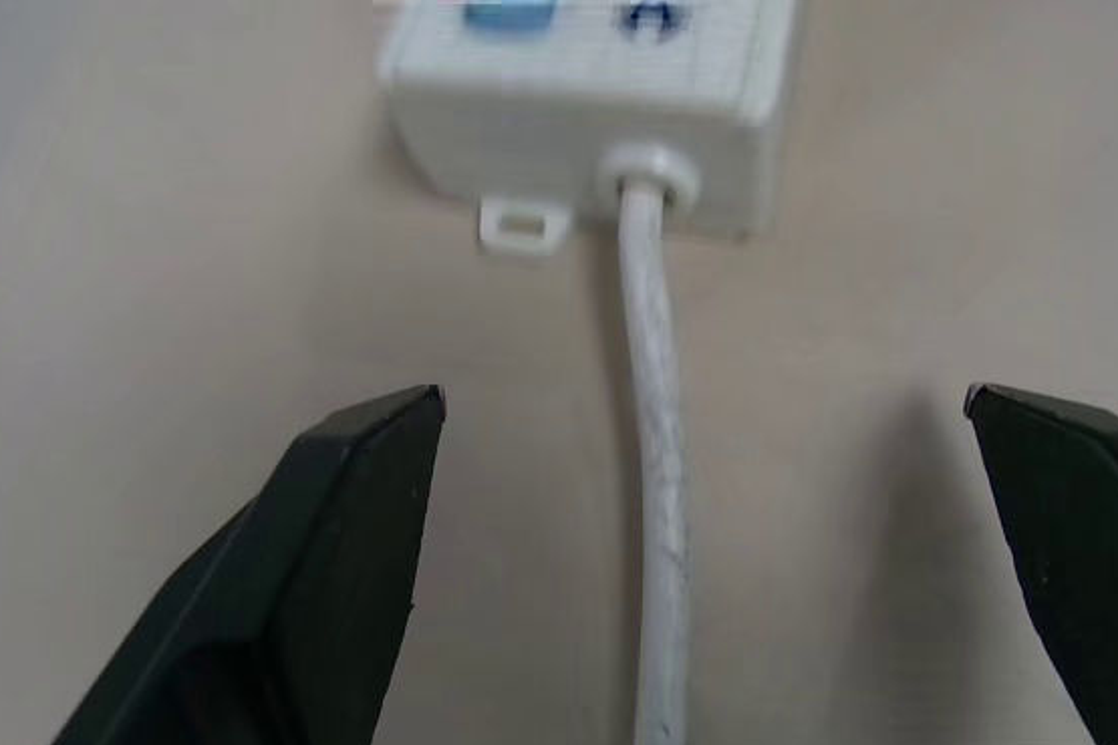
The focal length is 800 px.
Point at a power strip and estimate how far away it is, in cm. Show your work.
Location: (593, 39)
Endpoints: (379, 62), (788, 62)
Size in pixels = 788 - 379 = 409 px
Actual size: about 6.1 cm
Distance from the camera = focal length * actual size / size in pixels = 800 * 6.1 / 409 = 11.9 cm
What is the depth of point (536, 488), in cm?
12.0
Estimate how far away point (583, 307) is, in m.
0.13
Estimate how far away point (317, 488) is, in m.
0.07
